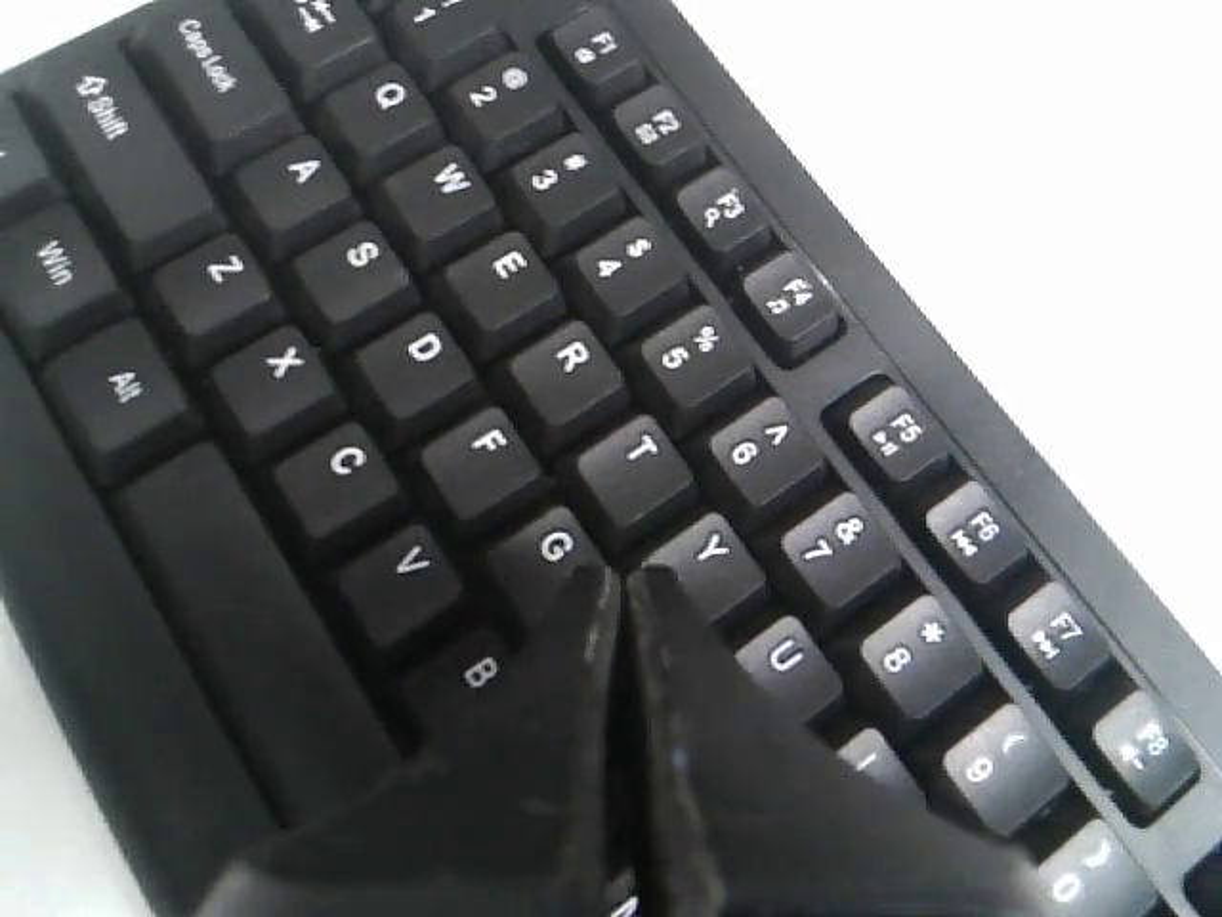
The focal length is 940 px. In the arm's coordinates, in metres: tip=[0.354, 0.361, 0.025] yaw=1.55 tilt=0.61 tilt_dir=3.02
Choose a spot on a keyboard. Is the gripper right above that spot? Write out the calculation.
Keyboard: at (413, 306)
Spot straight below the gripper: (609, 683)
Error right in the image ≈ -0.033 m
Error up in the image ≈ 0.058 m
Image right, in the arm's axes = (cos(yaw), sin(yaw)) = (cos(1.55), sin(1.55)) = (0.021, 1.000)
Image up, in the arm's axes = (-sin(yaw), cos(yaw)) = (-1.000, 0.021)
Move = error right × image right + error up × image up = -0.033 × (0.021, 1.000) + 0.058 × (-1.000, 0.021) = (-0.059, -0.032) m
Target = tip + move = (0.354, 0.361) + (-0.059, -0.032) = (0.295, 0.329) m
Length of the move = √((-0.059)² + (-0.032)²) = 0.067 m
Lined up (within 0.02 m)? 0.067 ≥ 0.02, so no
